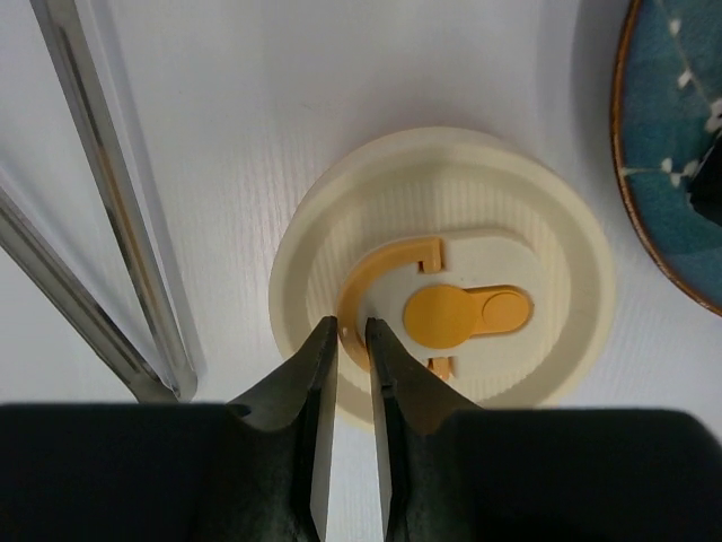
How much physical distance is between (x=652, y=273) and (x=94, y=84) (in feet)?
0.849

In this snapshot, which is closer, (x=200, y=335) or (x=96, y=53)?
(x=96, y=53)

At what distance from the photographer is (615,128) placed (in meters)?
0.155

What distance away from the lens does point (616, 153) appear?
158 mm

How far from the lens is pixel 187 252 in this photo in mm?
216

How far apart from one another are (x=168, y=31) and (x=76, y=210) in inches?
3.78

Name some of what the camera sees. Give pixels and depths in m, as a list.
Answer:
- round cream lunch box [542,226]: 0.147 m

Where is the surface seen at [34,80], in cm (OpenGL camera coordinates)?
(-14.3, 8.5, -19.0)

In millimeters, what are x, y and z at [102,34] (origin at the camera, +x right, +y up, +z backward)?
(-109, 101, -182)

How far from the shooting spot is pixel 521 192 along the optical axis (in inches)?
5.58

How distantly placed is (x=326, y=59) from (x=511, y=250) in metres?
0.109

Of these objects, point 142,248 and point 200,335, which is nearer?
point 142,248

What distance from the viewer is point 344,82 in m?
0.183

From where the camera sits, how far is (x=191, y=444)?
0.033 meters

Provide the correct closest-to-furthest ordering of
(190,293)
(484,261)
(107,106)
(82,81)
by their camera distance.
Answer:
(484,261), (82,81), (107,106), (190,293)

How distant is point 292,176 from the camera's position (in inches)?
7.83

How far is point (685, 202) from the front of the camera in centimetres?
17.4

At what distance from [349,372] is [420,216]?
0.214ft
